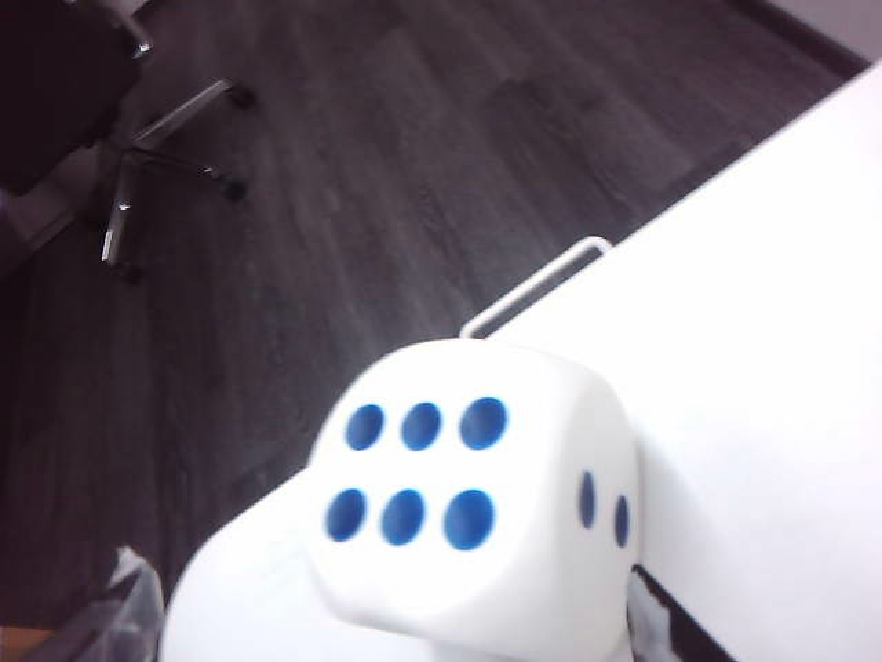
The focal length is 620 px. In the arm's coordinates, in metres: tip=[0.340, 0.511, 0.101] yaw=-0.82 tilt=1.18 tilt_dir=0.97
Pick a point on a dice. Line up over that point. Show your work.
Dice: pixel (476, 479)
Going straight down, the gripper lands at: (571, 644)
Error right in the image ≈ -0.013 m
Error up in the image ≈ 0.036 m
Image right, in the arm's axes = (cos(yaw), sin(yaw)) = (cos(-0.82), sin(-0.82)) = (0.682, -0.731)
Image up, in the arm's axes = (-sin(yaw), cos(yaw)) = (0.731, 0.682)
Move = error right · image right + error up · image up = -0.013 · (0.682, -0.731) + 0.036 · (0.731, 0.682) = (0.017, 0.034) m
Target = tip + move = (0.340, 0.511) + (0.017, 0.034) = (0.357, 0.545) m
Length of the move = √(0.017² + 0.034²) = 0.038 m
Lined up already (within 0.02 m)? 0.038 ≥ 0.02, so no
